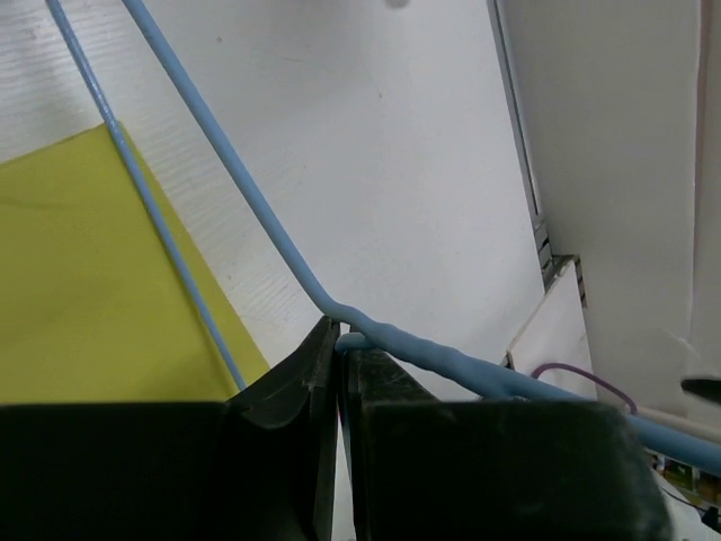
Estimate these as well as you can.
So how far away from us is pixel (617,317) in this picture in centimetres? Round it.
around 62 centimeters
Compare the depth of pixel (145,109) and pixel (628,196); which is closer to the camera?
pixel (145,109)
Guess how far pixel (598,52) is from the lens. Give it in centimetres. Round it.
around 45 centimeters
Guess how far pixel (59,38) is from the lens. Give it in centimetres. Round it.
around 19 centimeters
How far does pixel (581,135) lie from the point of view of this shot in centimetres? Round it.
around 50 centimeters
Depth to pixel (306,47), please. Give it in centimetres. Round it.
around 27 centimeters
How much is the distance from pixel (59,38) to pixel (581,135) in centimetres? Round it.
around 50 centimeters
